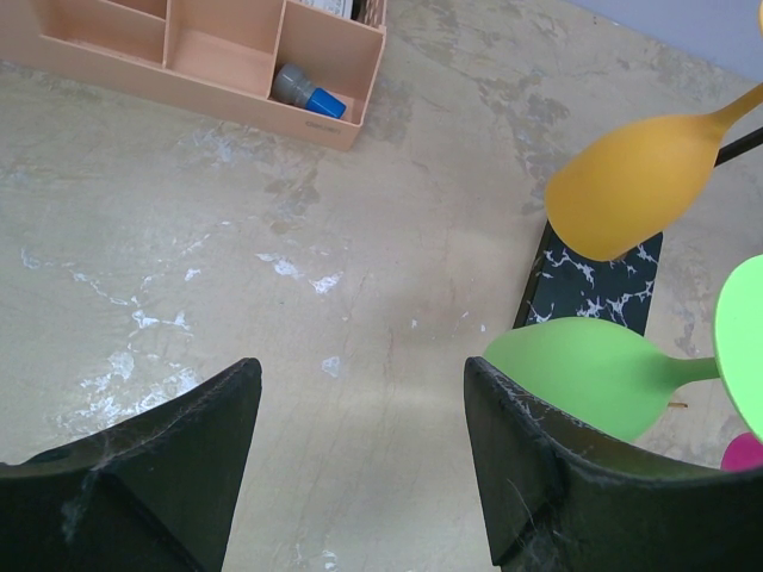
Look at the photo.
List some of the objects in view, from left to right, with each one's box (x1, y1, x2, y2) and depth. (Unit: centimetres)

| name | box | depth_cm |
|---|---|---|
| small bottle blue cap | [305, 88, 347, 119] | 41.4 |
| green plastic wine glass | [484, 317, 718, 441] | 21.9 |
| black marble box | [514, 223, 663, 335] | 46.7 |
| orange plastic wine glass | [545, 85, 763, 261] | 28.9 |

